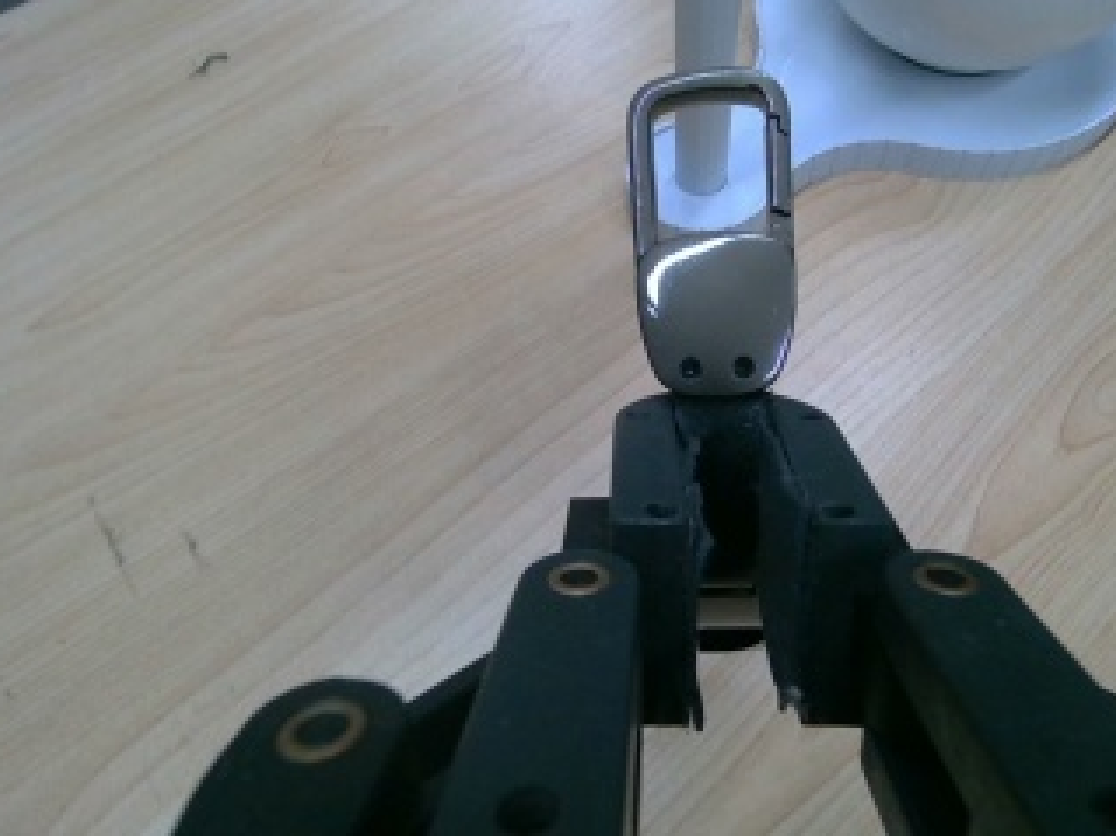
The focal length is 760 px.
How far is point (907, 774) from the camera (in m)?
0.069
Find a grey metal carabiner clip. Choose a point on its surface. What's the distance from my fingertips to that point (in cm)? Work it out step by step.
Where the fingertips would meet: at (705, 466), depth ≈ 11.4 cm
Grey metal carabiner clip: at (715, 278), depth ≈ 11.4 cm
Forward = object depth - fingertip depth = 11.4 - 11.4 = 0.0 cm
Right of the fingertips ≈ 0.2 cm
Down from the fingertips ≈ -2.8 cm
Distance = √(forward² + right² + down²) = √(0.0² + 0.2² + (-2.8)²) = 2.8 cm
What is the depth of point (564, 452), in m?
0.259
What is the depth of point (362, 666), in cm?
23.1
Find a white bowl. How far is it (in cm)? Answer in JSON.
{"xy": [956, 33], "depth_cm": 27.0}
